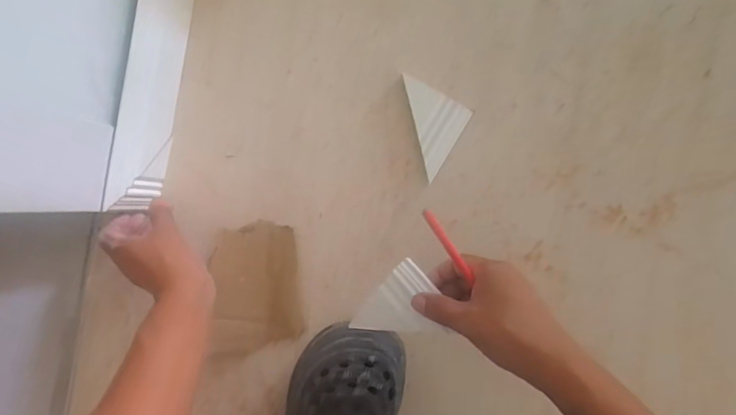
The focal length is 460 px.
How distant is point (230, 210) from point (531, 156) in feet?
1.160

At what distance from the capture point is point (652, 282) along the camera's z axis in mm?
497

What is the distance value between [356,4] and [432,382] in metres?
0.445

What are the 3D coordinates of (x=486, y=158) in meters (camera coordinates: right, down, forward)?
(0.133, -0.056, 0.524)

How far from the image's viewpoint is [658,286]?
19.53 inches

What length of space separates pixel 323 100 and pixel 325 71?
34 mm

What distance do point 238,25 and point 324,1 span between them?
0.349ft

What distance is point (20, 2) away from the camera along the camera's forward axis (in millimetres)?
377

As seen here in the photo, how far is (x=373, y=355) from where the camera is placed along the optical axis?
471 mm

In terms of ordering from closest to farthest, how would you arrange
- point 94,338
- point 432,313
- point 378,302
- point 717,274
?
point 432,313 < point 378,302 < point 717,274 < point 94,338

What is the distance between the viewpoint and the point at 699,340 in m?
0.490

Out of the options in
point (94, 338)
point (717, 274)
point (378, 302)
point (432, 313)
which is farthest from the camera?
point (94, 338)

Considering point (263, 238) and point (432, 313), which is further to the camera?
point (263, 238)

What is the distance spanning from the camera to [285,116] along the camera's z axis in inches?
21.33

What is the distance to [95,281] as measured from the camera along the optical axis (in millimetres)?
541

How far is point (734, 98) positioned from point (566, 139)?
0.557ft

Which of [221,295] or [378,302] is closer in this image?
[378,302]

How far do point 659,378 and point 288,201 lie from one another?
17.33 inches

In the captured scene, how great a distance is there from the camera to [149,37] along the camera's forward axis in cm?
46.9

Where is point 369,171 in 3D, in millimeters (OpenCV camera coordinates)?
(1, -43, 537)

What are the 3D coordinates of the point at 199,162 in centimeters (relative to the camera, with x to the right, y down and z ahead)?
(-20.2, -5.4, 53.7)

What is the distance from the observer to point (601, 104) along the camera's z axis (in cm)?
51.5
